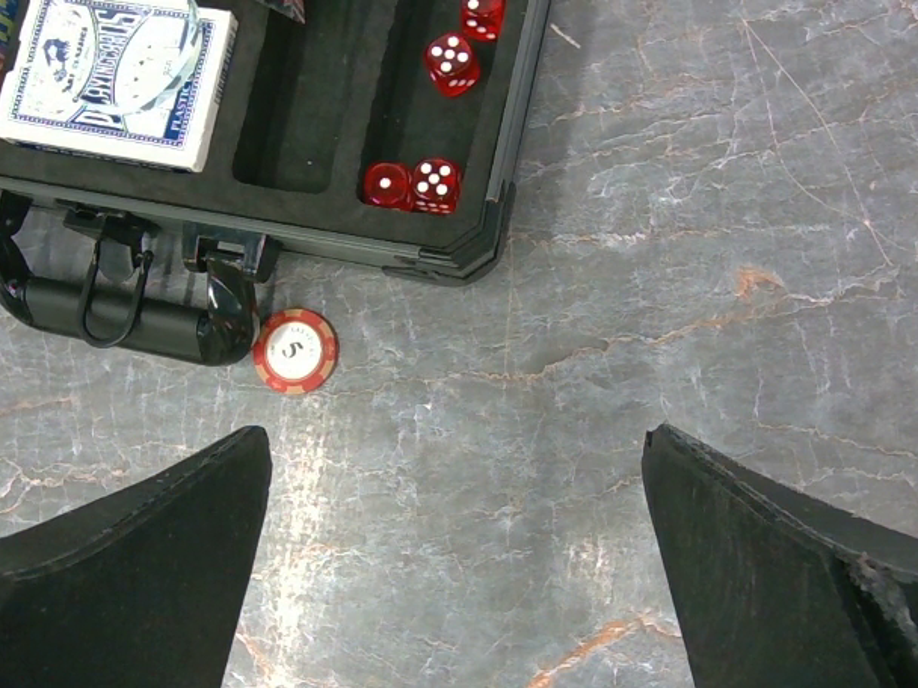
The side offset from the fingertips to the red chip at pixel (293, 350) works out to 7.6 cm to the left.
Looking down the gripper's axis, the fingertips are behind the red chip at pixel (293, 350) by 11.3 cm.
